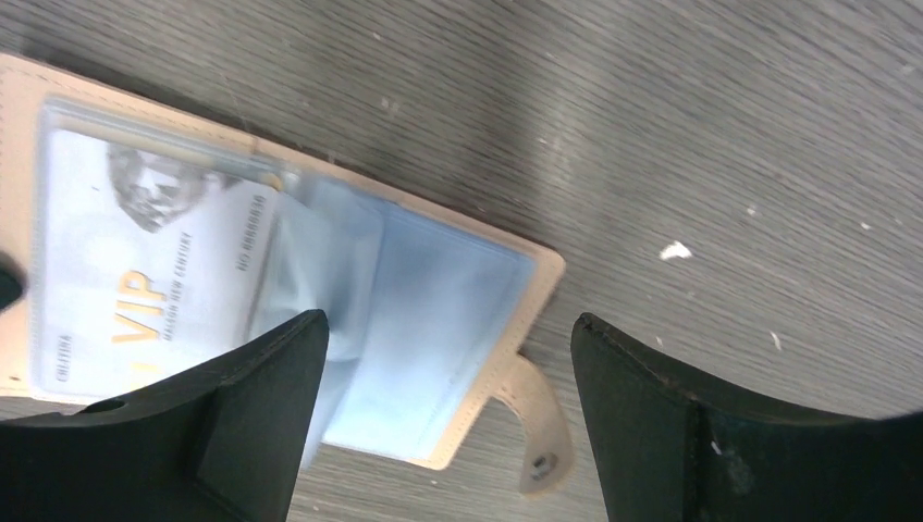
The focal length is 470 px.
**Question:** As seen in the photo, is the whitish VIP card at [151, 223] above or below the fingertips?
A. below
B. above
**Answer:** B

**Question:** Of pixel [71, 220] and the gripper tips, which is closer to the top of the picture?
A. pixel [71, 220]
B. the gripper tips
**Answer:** A

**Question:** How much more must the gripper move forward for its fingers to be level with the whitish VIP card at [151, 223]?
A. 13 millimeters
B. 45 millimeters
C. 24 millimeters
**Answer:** A

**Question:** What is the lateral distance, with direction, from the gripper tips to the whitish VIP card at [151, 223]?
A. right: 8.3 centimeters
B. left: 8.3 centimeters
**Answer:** B

